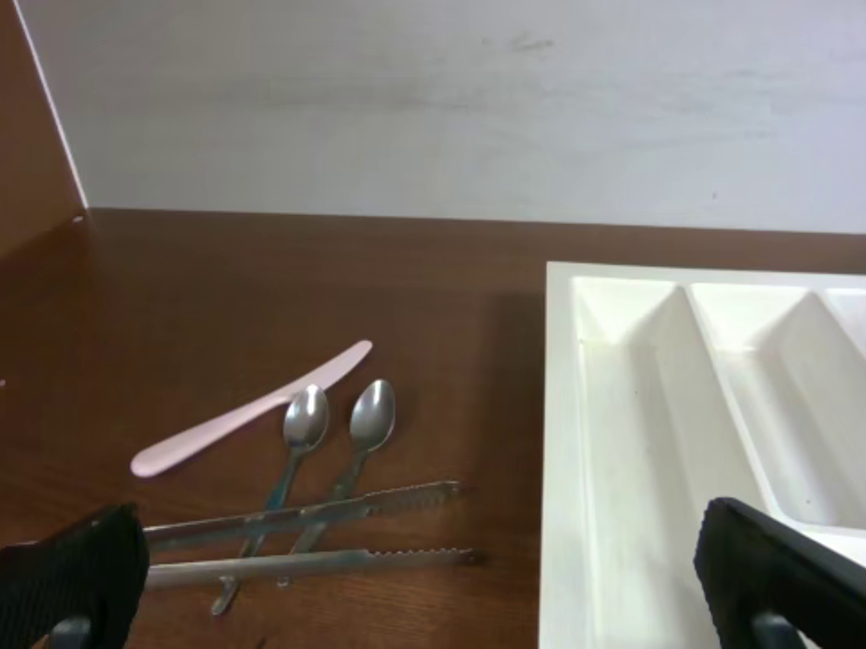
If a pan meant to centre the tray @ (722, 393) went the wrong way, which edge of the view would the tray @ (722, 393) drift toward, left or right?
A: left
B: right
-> B
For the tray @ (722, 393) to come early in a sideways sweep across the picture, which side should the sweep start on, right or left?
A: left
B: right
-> B
